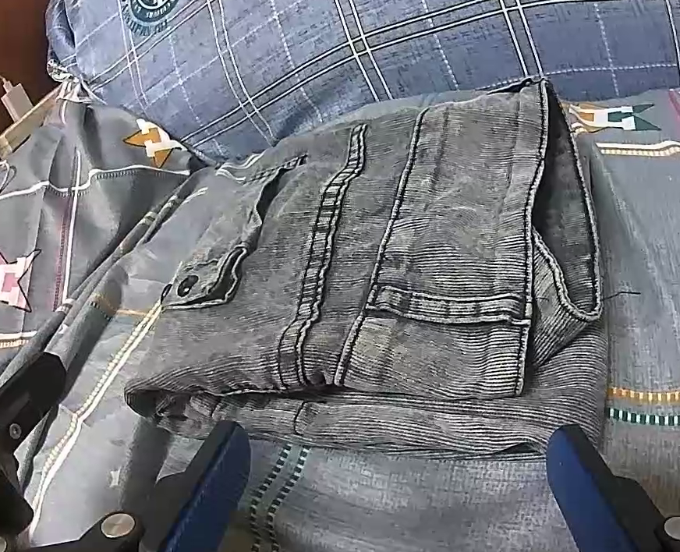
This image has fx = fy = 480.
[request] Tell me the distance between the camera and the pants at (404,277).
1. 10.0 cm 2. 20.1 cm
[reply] 2
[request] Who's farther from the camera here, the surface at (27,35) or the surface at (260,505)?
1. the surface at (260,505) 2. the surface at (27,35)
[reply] 2
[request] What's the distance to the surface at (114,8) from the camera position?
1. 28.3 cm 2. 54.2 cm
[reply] 2
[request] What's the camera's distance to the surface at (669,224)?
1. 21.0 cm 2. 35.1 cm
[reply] 1
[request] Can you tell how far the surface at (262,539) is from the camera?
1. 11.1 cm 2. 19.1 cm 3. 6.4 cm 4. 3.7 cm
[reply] 2
